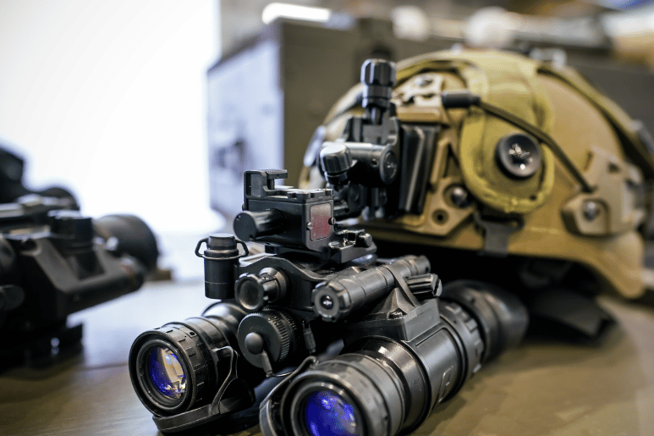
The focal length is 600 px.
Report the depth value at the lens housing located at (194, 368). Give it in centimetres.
26.7
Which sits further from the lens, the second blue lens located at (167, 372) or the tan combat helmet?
tan combat helmet
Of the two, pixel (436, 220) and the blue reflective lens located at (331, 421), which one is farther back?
pixel (436, 220)
